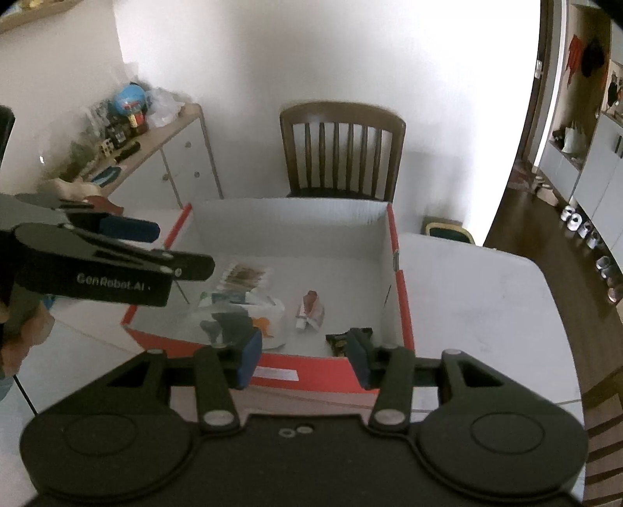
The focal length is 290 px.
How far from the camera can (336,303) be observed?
37.1cm

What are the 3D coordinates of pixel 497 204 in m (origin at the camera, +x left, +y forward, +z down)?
(-0.835, 1.042, -0.262)

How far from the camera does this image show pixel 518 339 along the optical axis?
0.305 meters

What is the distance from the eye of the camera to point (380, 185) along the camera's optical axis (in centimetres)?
104.4

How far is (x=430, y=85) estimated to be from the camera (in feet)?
2.530

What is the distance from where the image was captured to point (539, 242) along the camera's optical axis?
1.457 metres

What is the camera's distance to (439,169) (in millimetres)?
1003

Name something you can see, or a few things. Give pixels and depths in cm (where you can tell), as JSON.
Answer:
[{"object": "clear bag", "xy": [249, 312]}, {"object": "white desk", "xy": [479, 304], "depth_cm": 35.1}, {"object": "red-edged box", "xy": [393, 234], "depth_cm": 30.5}, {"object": "dark brown slatted chair", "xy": [343, 150], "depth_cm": 102.3}, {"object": "red-and-white packet", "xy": [310, 311], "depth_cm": 34.1}]

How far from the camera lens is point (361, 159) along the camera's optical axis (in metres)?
1.012

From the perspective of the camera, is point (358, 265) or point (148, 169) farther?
point (148, 169)

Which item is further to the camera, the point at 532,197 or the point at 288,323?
the point at 532,197

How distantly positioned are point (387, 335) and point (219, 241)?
27.3 centimetres

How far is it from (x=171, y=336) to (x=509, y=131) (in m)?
1.198

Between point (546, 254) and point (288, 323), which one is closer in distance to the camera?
point (288, 323)

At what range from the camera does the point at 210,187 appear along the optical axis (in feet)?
3.770

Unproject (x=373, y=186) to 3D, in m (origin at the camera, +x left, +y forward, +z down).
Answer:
(-0.258, 1.052, -0.298)

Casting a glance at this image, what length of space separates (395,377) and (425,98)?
102.9cm

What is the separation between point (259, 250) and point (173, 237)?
129mm
